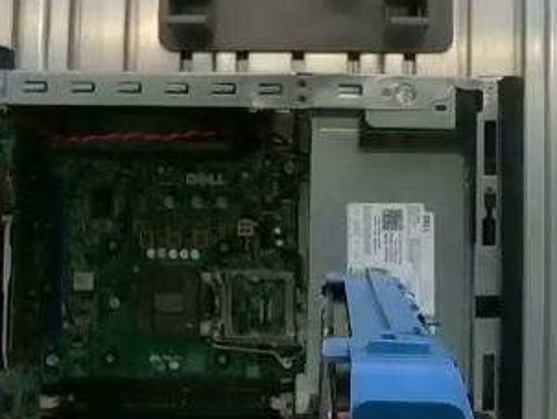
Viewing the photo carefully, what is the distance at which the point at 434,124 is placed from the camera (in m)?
0.34

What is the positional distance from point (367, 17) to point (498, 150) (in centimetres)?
20.2

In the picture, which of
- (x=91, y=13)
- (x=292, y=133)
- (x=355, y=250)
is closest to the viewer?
(x=355, y=250)

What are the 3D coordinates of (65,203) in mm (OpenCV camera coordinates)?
(-144, -4, 510)

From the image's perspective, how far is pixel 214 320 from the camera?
50.2 cm

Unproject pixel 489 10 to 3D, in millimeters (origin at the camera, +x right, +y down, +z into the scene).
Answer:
(152, -144, 511)

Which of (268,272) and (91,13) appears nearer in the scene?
(268,272)

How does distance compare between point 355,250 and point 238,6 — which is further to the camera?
point 238,6

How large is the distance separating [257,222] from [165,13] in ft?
0.49

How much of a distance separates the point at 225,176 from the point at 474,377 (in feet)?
0.74

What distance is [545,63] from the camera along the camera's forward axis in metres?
0.51

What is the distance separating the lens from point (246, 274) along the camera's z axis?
497 millimetres

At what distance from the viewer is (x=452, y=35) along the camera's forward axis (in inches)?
20.01

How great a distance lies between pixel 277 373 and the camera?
50.1 cm

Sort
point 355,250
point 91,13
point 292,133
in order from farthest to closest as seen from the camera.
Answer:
point 91,13 → point 292,133 → point 355,250

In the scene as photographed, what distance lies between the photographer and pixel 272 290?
0.50 metres

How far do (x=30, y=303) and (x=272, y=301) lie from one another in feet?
0.50

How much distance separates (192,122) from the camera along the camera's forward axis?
0.36 metres

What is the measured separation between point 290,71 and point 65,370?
0.26 m

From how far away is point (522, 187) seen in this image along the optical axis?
34.0cm

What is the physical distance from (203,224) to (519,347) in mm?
237

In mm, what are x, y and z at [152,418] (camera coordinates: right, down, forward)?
(-82, 137, 497)

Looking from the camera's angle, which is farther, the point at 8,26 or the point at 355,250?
the point at 8,26
